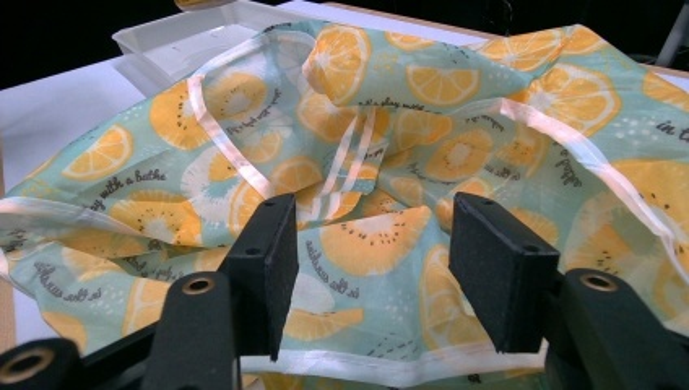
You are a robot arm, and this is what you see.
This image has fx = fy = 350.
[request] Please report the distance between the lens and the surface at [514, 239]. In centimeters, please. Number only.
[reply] 7.4
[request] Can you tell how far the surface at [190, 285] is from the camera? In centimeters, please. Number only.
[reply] 6.4
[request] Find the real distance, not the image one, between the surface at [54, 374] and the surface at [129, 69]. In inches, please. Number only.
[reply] 22.1
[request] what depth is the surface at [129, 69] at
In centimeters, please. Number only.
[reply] 49.9
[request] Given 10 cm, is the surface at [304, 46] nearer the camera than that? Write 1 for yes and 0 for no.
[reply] 0
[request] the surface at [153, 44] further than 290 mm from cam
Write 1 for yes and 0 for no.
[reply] 1
